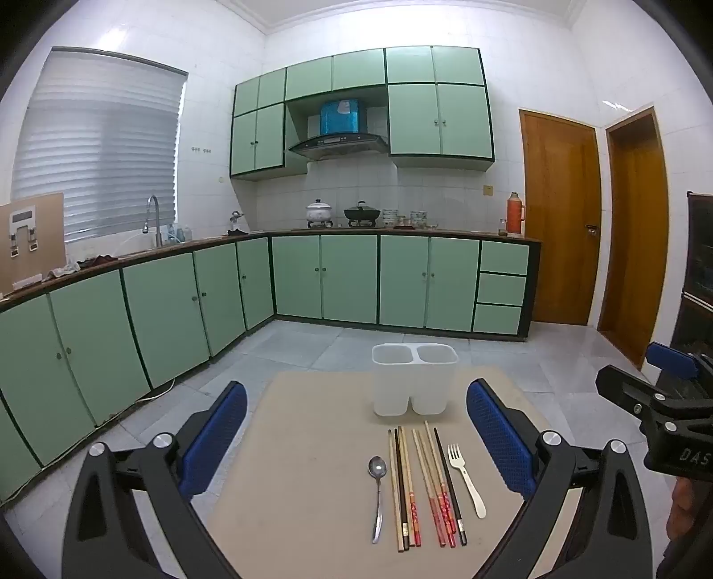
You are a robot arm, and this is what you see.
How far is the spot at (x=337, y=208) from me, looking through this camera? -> 248 centimetres
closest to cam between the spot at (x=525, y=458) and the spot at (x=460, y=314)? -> The spot at (x=525, y=458)
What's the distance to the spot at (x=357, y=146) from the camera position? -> 195 centimetres
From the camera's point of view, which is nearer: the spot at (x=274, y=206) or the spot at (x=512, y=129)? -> The spot at (x=512, y=129)
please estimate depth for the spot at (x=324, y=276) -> 214 centimetres
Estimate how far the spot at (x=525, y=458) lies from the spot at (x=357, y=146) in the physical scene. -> 230 centimetres
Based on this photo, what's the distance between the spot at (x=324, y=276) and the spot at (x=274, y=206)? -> 114 centimetres
